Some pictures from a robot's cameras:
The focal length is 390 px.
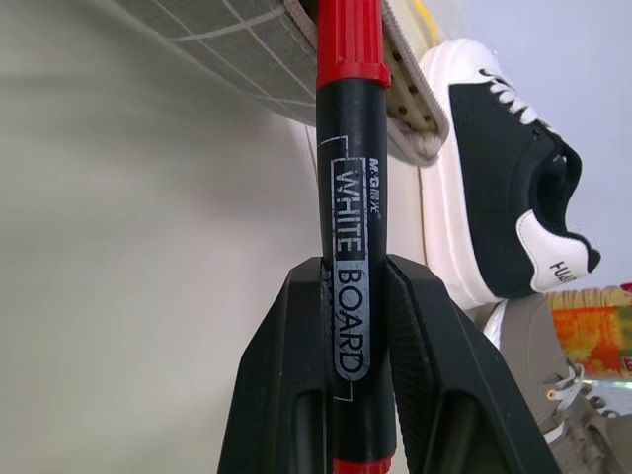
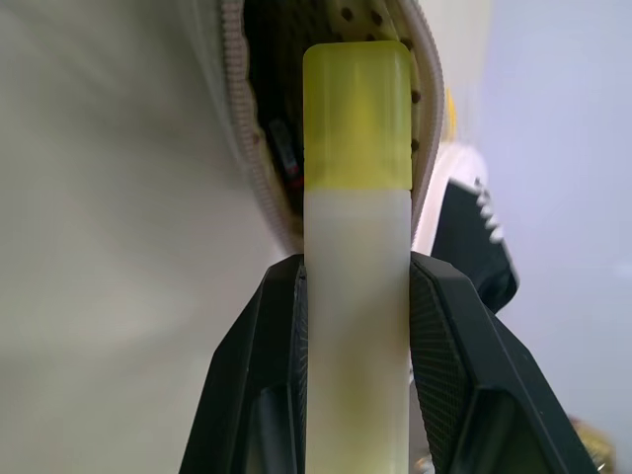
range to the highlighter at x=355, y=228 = 9cm.
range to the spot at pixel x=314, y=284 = 9cm.
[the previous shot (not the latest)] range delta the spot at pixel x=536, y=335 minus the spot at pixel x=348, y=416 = 23cm.
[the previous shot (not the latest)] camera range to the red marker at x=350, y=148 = 9cm.
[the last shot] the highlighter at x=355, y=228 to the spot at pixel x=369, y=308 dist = 2cm.
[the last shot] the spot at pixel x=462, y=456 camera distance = 6cm.
